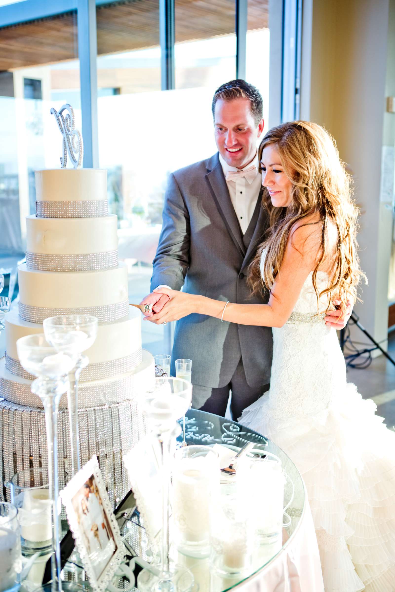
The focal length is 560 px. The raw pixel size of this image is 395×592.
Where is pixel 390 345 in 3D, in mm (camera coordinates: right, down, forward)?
(2001, 515, 5754)

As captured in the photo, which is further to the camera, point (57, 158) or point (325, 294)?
point (57, 158)

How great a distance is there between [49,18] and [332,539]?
2.65 meters

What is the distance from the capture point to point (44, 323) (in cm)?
106

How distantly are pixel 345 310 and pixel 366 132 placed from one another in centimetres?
344

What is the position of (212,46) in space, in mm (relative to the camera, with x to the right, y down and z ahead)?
(105, -1721, 3842)

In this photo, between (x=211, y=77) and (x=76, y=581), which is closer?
(x=76, y=581)

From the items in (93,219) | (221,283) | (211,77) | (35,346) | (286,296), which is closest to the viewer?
(35,346)

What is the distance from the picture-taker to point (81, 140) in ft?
4.60

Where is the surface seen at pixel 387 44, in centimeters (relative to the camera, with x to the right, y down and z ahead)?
(162, -215, 475)

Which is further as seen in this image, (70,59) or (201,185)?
(70,59)

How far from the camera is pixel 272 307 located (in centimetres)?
194

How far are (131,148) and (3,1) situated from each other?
3.86ft

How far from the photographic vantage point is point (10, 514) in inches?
41.6

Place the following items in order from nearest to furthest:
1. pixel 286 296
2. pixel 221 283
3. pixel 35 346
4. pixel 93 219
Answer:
pixel 35 346 → pixel 93 219 → pixel 286 296 → pixel 221 283

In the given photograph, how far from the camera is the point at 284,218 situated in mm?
2037

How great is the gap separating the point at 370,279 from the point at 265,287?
3238mm

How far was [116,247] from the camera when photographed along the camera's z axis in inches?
57.6

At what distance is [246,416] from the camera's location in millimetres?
2154

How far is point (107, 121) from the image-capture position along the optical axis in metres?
3.30

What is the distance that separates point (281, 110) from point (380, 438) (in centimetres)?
334

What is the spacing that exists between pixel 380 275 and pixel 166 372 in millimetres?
3967

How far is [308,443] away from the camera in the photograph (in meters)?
1.85
